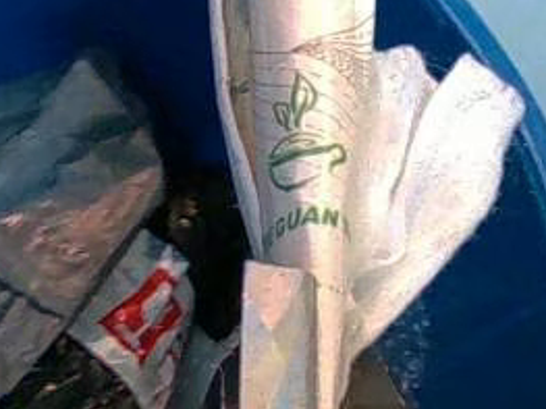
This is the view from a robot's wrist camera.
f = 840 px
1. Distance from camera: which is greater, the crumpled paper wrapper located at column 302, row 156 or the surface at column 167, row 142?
the surface at column 167, row 142
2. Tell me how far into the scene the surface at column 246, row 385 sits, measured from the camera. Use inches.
3.2 inches
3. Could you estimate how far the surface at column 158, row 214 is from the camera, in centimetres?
29.7 centimetres
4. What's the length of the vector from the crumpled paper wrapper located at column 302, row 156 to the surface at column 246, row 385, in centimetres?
3.3 centimetres
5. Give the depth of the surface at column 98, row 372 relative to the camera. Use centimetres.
26.9 centimetres
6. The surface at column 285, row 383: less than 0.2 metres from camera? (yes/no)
yes
